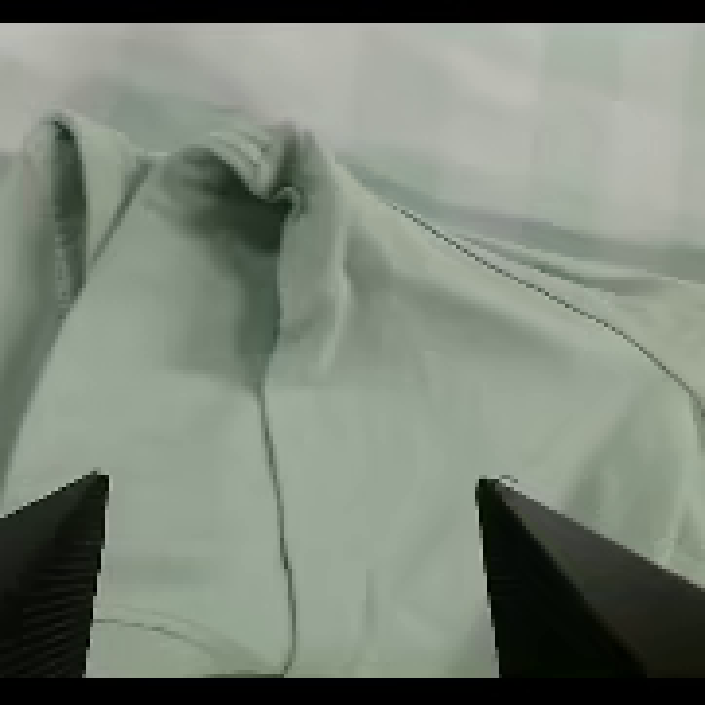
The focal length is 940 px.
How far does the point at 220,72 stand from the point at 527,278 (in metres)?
0.128

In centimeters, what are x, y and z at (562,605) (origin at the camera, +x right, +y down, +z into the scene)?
(1.9, 2.3, 8.7)

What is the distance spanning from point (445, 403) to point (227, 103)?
0.122 meters

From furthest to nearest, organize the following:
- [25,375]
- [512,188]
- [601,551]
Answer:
[512,188], [25,375], [601,551]

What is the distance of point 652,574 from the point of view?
8.7cm

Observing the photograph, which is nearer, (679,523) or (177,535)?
(177,535)

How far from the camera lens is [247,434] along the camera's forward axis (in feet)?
0.926

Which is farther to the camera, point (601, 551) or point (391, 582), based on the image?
point (391, 582)

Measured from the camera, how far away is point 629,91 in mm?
363

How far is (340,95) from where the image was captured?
0.298 metres

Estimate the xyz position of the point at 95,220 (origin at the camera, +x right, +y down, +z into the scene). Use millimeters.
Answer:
(-70, -36, 252)

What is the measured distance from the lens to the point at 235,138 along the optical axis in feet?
0.907

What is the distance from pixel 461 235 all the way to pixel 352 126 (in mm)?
54

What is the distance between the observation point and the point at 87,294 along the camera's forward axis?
25.3 cm

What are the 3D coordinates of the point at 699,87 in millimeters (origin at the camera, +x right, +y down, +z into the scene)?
(138, -106, 382)

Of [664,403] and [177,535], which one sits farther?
[664,403]

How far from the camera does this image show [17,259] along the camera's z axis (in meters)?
0.242

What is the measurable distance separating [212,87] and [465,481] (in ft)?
0.513

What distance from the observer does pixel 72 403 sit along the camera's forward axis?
253 mm

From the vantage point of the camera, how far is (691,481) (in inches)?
15.32

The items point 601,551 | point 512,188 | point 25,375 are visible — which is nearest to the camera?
point 601,551

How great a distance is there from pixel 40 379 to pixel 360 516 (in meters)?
0.115

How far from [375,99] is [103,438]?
0.139 m
